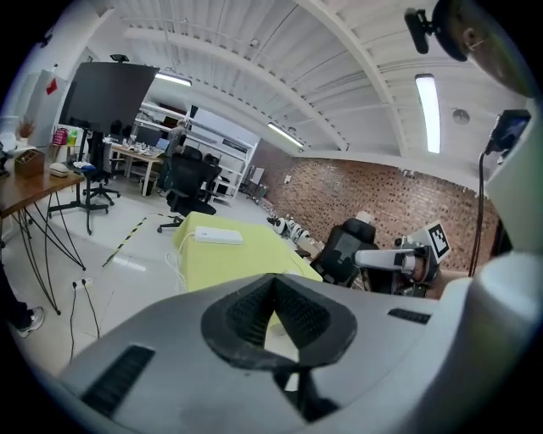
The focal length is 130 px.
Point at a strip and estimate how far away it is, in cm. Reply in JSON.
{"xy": [219, 236], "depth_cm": 54.9}
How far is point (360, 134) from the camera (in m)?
2.241
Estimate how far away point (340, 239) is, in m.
1.208
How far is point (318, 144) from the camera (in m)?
3.743
